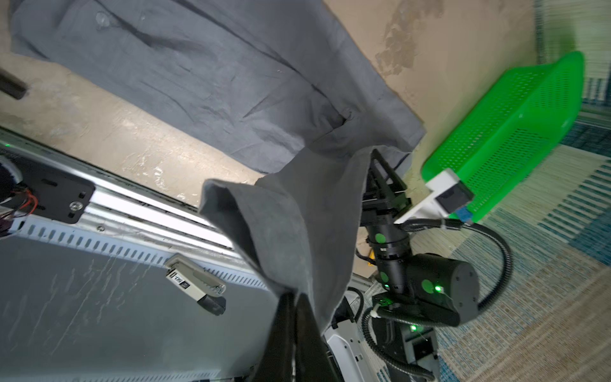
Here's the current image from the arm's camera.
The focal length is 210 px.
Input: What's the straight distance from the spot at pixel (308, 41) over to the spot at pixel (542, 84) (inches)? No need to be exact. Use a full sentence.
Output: The distance separating the spot at pixel (308, 41) and the spot at pixel (542, 84) is roughly 18 inches.
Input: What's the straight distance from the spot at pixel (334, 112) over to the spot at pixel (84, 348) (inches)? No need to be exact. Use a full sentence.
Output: The distance separating the spot at pixel (334, 112) and the spot at pixel (84, 348) is roughly 26 inches.
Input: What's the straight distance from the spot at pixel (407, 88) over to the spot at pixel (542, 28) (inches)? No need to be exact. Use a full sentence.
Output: The distance separating the spot at pixel (407, 88) and the spot at pixel (542, 28) is roughly 14 inches.
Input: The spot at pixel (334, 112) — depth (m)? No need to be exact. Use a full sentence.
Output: The camera sees the spot at pixel (334, 112) at a depth of 0.37 metres.
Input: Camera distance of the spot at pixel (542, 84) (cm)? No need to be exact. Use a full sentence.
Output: In camera coordinates, the spot at pixel (542, 84) has a depth of 41 centimetres.
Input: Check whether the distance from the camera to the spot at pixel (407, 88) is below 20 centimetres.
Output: no
